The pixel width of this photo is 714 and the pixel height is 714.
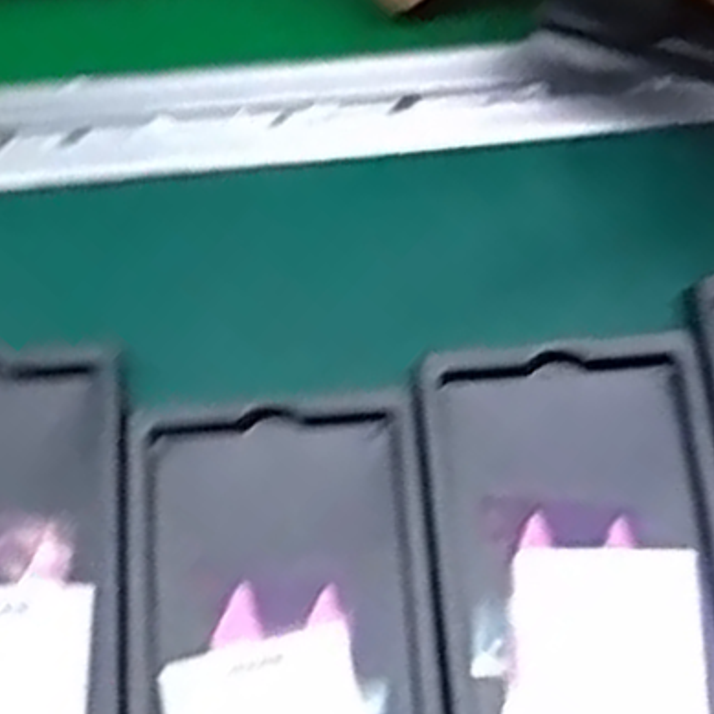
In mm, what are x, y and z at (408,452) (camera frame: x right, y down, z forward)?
(17, 30, 465)

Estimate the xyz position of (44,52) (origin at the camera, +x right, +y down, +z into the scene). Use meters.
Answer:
(-0.122, -0.119, 0.558)

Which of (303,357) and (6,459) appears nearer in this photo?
(6,459)

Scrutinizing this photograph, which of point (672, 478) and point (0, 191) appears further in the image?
point (0, 191)

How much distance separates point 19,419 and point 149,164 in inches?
4.25

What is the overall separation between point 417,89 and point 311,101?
4.0 cm

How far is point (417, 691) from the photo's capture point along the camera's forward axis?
443 millimetres

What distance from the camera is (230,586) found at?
1.493 ft

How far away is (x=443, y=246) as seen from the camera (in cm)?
52.3

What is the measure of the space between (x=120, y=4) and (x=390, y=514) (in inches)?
9.27

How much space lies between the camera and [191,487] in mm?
463

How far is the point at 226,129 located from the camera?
1.731 ft

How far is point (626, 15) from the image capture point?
45.8 cm

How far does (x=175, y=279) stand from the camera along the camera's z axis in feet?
1.73

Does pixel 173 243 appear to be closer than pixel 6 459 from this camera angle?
No

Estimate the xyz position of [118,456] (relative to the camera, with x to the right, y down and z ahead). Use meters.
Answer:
(-0.076, 0.031, 0.464)

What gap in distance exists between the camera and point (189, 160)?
522mm

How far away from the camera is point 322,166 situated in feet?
1.70

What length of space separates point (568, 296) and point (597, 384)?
5.5 centimetres

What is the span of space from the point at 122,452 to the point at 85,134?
128 mm

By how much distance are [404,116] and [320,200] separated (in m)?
0.05
